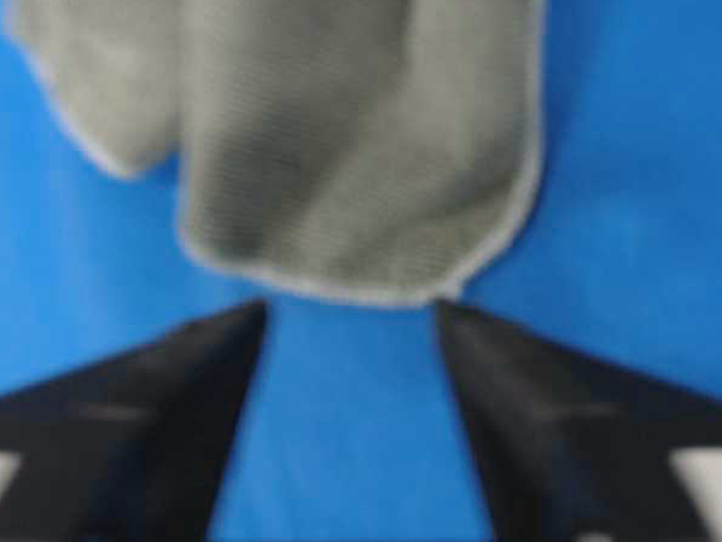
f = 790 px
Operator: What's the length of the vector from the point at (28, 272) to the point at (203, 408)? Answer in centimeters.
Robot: Around 17.0 cm.
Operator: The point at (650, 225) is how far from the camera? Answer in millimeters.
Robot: The depth is 223 mm.
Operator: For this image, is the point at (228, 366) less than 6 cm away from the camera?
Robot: No
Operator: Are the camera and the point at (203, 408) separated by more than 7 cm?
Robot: Yes
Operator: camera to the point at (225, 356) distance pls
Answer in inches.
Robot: I'd estimate 5.0 in.
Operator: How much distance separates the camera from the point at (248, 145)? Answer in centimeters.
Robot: Its depth is about 24.2 cm.
